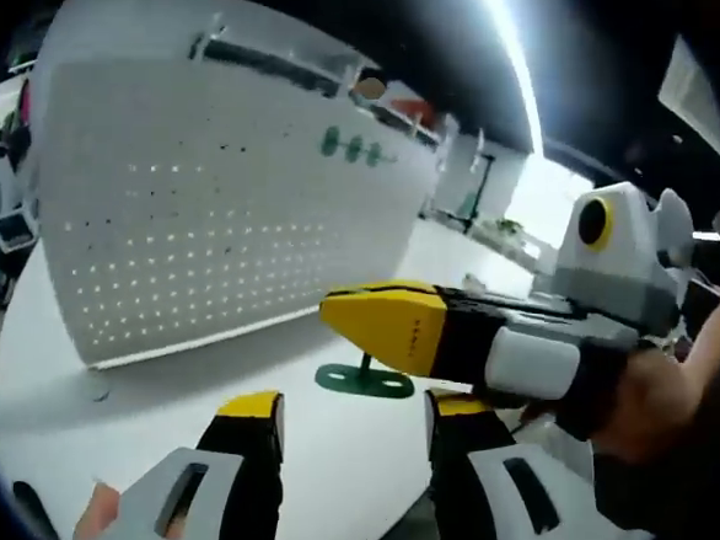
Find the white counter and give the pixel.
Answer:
[139,400]

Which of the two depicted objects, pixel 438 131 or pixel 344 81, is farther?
pixel 438 131

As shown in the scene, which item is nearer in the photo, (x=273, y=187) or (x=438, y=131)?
(x=273, y=187)

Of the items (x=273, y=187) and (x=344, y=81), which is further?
(x=344, y=81)

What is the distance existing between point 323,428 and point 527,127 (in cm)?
502.8

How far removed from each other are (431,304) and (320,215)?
0.345m

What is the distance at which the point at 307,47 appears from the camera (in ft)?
7.097

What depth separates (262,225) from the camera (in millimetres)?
331

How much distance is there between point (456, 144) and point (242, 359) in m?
5.489

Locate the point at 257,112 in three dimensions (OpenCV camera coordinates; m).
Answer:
(-0.114, -0.178, 0.240)

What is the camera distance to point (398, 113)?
10.231ft

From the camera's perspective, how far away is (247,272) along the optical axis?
1.146 ft

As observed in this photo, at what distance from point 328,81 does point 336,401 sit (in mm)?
3002

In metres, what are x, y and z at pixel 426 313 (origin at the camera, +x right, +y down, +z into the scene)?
(0.021, 0.014, 0.080)

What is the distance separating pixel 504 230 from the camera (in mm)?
3466

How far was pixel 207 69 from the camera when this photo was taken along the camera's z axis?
168 millimetres

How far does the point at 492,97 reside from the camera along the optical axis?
9.569 ft

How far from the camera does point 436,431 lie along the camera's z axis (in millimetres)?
75
